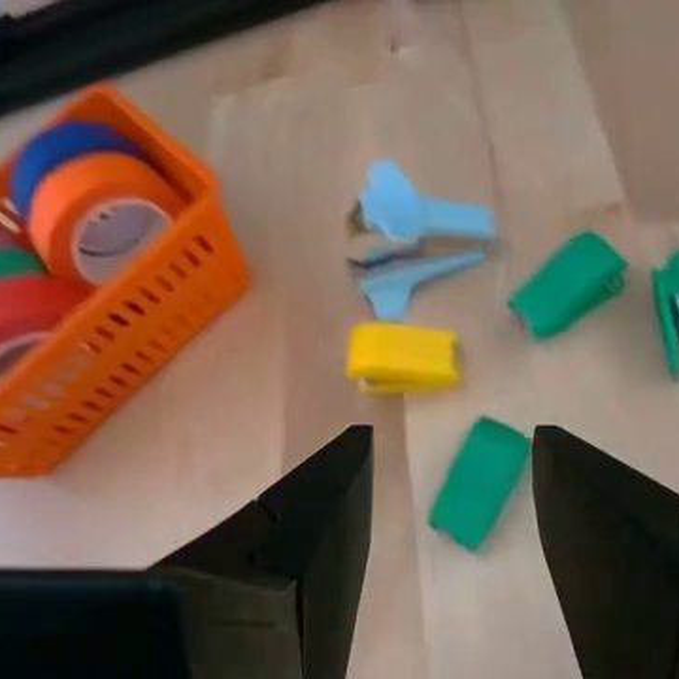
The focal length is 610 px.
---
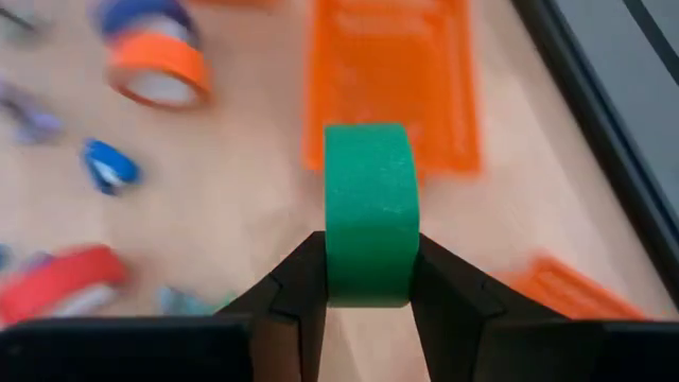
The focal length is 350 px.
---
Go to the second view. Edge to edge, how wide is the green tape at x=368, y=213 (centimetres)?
2.5

